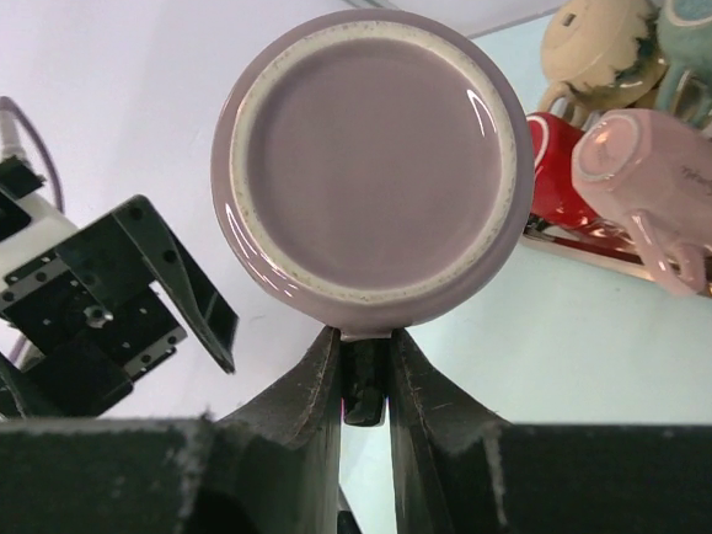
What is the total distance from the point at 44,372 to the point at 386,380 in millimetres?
256

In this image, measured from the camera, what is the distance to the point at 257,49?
81.7cm

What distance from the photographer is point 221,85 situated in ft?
2.676

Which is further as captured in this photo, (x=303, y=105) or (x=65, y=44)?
(x=65, y=44)

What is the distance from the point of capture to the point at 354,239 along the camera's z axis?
11.8cm

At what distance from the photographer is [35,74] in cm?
73.0

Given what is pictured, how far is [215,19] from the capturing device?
78.5cm

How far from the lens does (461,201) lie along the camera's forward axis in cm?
11.6

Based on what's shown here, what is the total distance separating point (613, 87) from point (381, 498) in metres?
0.519

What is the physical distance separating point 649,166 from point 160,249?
301 millimetres

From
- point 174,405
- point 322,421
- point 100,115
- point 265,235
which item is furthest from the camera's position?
point 174,405

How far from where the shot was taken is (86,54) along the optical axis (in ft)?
2.443

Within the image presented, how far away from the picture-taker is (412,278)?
0.381 feet

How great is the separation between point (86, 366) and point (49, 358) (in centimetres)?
2.0

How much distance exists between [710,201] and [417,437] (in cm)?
32.7

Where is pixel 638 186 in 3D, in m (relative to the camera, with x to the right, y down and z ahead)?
(0.177, -0.050, 0.294)

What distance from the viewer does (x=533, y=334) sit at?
461mm

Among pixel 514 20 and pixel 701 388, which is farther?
pixel 514 20

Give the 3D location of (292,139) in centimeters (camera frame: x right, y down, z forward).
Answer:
(-1.6, -3.1, 11.9)

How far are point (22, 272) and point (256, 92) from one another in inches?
9.93

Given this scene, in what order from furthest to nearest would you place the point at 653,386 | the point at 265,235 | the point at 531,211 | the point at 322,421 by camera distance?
1. the point at 531,211
2. the point at 653,386
3. the point at 265,235
4. the point at 322,421

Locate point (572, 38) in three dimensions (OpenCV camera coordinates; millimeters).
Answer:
(188, -198, 414)
